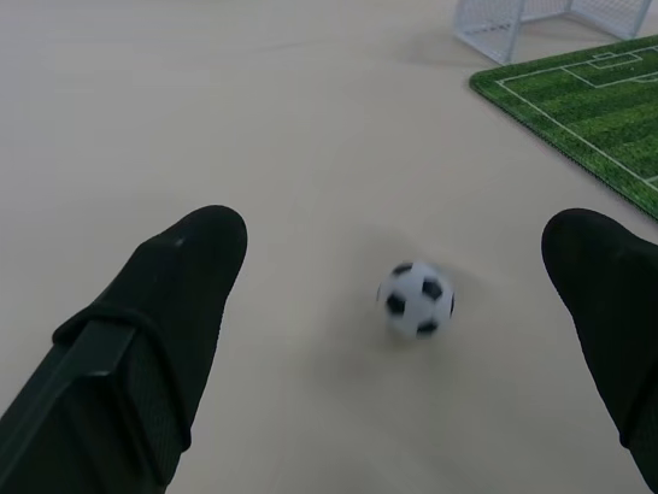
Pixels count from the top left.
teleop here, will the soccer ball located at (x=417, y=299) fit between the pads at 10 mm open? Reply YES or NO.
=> NO
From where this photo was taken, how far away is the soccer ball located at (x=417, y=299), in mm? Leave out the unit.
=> 137
